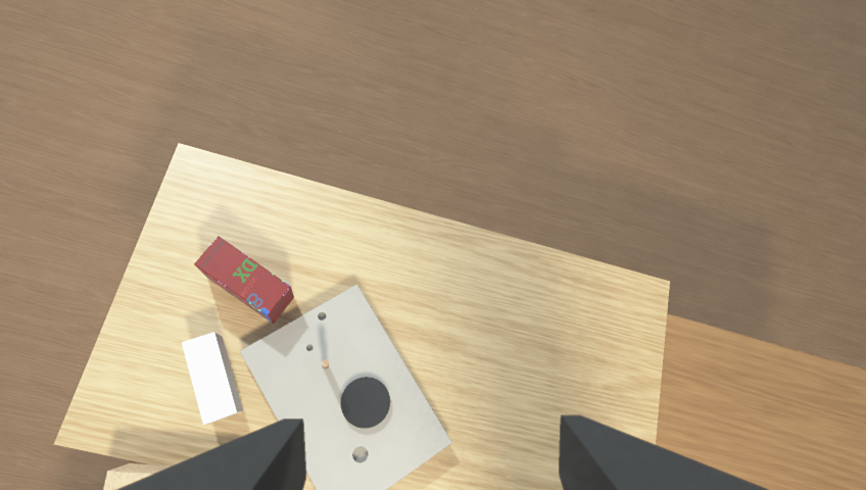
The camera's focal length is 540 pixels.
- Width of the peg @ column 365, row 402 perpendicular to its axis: 5 centimetres
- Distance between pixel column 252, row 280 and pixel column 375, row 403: 16 centimetres
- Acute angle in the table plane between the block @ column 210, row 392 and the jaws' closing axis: 70°
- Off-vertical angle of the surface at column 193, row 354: 90°
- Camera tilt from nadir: 19°
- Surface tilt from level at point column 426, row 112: 0°
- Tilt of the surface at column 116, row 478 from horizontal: 1°
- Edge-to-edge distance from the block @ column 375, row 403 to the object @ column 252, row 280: 1 centimetre
